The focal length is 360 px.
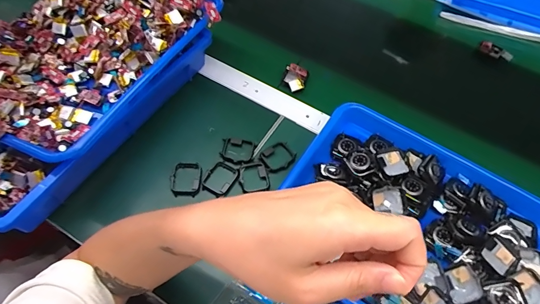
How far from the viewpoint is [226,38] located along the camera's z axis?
1.454 meters

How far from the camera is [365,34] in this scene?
65.74 inches

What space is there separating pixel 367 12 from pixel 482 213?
1385 millimetres

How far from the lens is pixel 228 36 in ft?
4.761

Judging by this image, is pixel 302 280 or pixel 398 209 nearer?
pixel 302 280

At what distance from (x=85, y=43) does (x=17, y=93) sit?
0.107 metres

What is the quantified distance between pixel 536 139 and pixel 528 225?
1.447 metres

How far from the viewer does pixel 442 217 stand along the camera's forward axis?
1.418ft

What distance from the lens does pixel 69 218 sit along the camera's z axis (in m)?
0.490

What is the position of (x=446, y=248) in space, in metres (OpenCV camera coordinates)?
(0.201, 0.110, 0.406)

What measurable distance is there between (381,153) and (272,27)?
124.8 centimetres

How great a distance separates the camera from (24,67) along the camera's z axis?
0.504m

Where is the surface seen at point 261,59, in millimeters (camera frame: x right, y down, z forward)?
(-40, -425, 1632)

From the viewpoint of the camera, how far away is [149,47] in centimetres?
47.3

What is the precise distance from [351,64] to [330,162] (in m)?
1.359

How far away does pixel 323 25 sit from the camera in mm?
1655

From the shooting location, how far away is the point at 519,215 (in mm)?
432

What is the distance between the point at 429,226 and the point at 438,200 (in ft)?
0.121

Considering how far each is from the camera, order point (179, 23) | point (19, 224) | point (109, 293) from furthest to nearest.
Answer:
point (179, 23), point (19, 224), point (109, 293)

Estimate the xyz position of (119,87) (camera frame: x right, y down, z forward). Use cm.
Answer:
(-19.2, -8.1, 45.3)

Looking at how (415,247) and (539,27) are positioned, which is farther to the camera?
(539,27)

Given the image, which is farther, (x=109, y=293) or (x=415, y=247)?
(x=109, y=293)

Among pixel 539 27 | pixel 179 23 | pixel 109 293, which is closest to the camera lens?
pixel 109 293
